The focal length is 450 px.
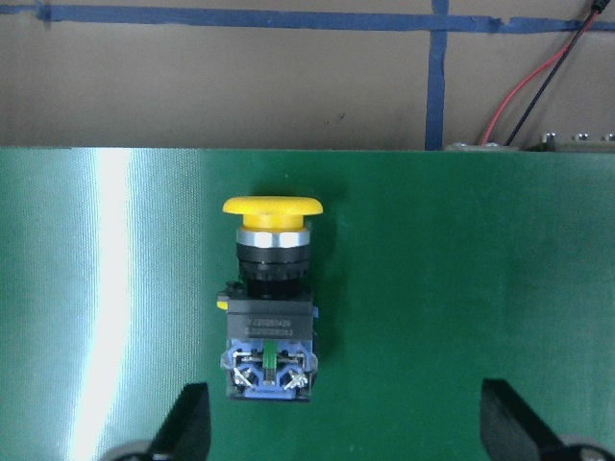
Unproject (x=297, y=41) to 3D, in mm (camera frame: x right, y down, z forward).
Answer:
(-7, -113, 265)

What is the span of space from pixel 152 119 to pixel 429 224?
0.18 meters

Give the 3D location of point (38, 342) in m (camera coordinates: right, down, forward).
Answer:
(-0.123, 0.050, 0.203)

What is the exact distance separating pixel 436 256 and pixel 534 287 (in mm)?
46

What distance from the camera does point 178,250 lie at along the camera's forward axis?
0.20 m

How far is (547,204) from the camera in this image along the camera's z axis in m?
0.20

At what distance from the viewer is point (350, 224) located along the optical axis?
0.650 feet

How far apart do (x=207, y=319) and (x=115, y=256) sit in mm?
50

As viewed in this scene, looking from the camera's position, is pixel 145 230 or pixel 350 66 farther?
pixel 350 66

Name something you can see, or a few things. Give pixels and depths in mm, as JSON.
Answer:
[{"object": "yellow button", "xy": [269, 307], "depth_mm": 176}, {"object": "yellow cap", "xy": [271, 205], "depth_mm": 178}]

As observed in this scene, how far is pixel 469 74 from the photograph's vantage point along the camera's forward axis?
264 mm

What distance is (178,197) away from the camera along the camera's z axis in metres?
0.20

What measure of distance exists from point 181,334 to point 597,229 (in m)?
0.19

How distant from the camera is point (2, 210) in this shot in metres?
0.20

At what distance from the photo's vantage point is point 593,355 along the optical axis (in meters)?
0.20

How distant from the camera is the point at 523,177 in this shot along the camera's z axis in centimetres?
19.5
